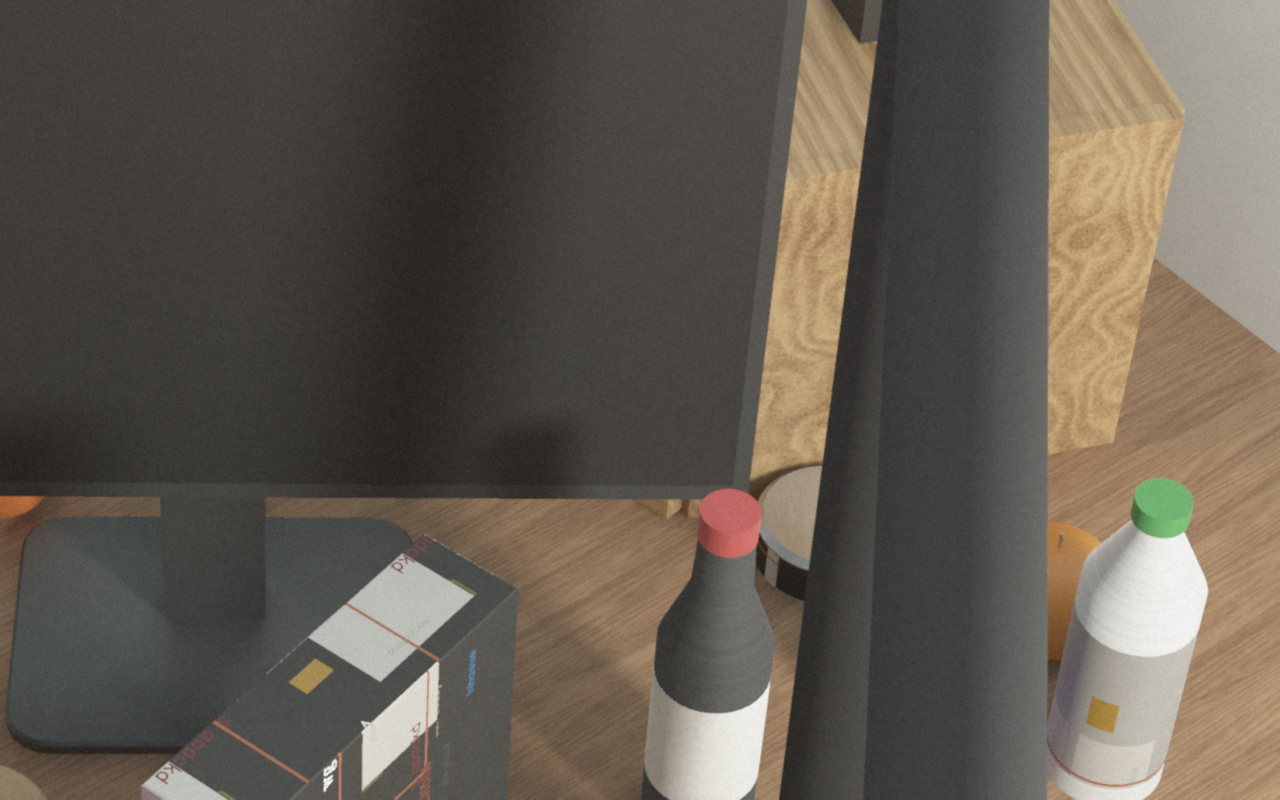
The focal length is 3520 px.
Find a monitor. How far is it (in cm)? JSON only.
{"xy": [355, 303], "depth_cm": 176.7}
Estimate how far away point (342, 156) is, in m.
1.700
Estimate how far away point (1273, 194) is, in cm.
210.7
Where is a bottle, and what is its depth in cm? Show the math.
Position in the image: (1127, 652)
Edge pixels: (1069, 627), (1191, 654)
Apparent size = √((1191 - 1069)² + (654 - 627)²) = 125 px
True size ≈ 6.4 cm
Distance from the camera = focal length · true size / apparent size = 3520 · 6.4 / 125 = 180.2 cm
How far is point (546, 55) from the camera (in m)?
1.663
